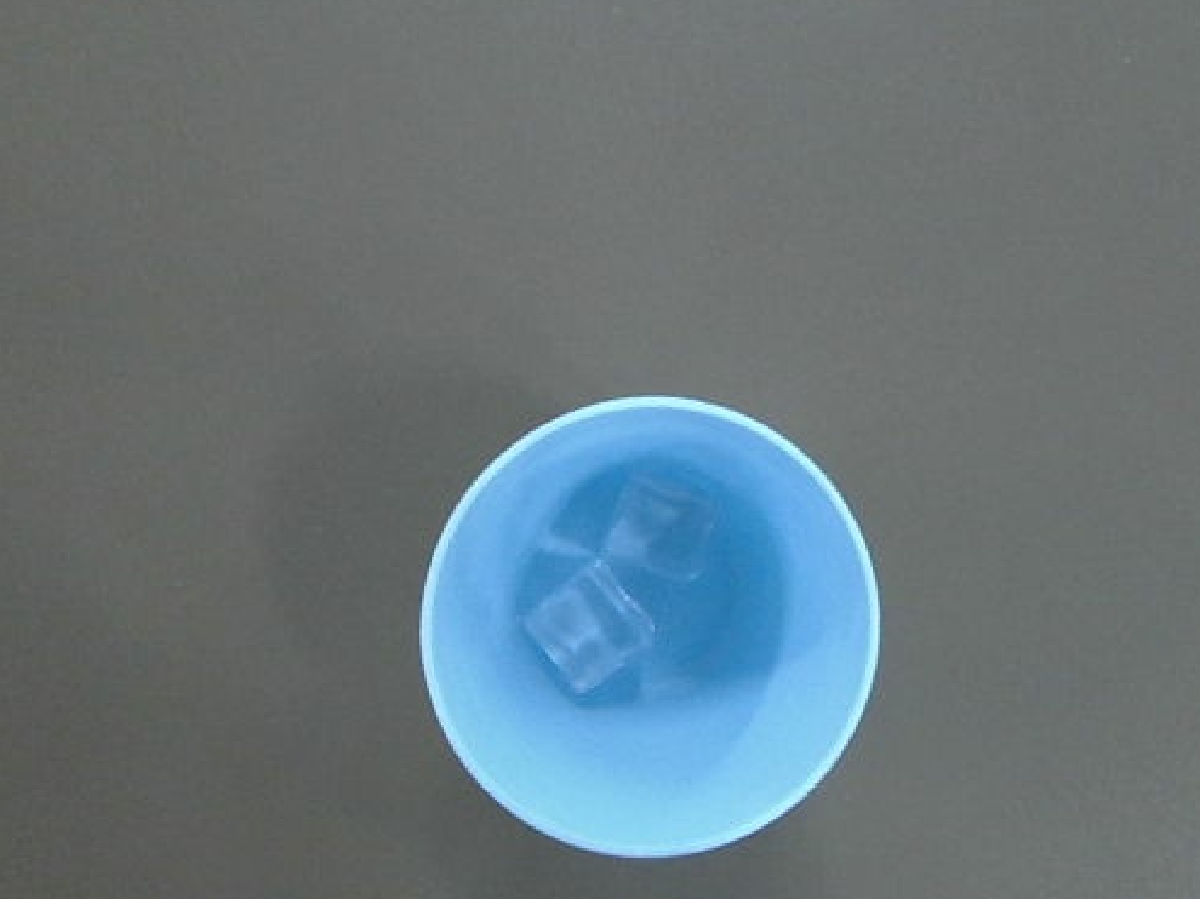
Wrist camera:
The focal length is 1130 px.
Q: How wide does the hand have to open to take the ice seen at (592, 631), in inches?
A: 0.9 in
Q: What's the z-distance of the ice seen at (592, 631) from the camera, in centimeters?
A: 26.2 cm
